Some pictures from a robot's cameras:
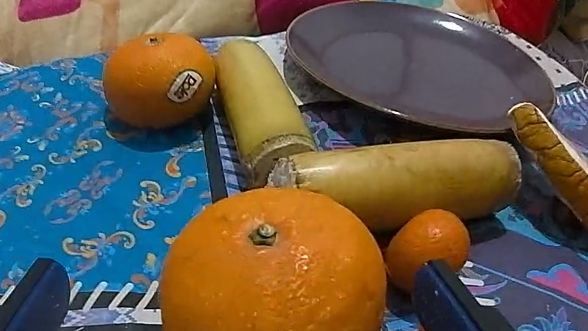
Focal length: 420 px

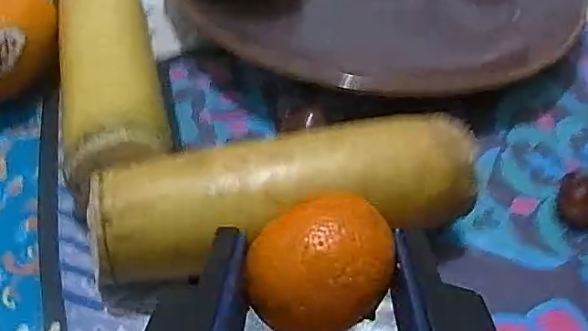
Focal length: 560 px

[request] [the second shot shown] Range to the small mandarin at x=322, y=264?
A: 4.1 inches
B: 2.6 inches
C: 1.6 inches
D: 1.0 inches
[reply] A
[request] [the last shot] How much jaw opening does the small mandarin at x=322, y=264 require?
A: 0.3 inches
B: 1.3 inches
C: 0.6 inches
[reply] B
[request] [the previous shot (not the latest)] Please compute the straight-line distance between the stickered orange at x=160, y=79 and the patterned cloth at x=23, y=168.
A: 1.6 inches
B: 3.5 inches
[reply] B
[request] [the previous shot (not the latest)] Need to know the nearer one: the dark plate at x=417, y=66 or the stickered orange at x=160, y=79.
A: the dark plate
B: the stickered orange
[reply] B
